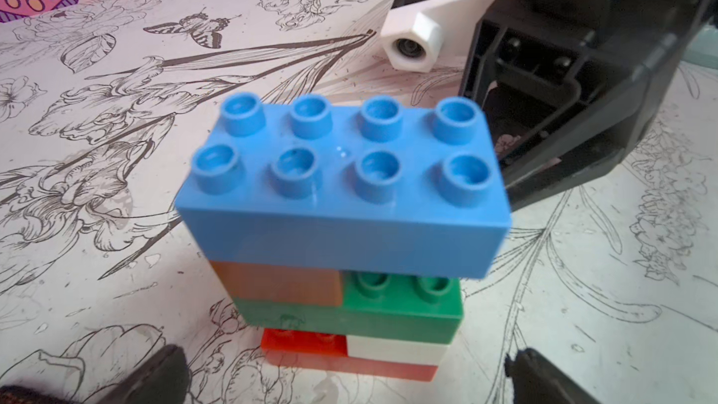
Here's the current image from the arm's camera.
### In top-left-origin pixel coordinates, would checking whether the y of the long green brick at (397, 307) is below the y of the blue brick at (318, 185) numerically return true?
no

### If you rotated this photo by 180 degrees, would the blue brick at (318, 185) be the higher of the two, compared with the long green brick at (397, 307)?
no

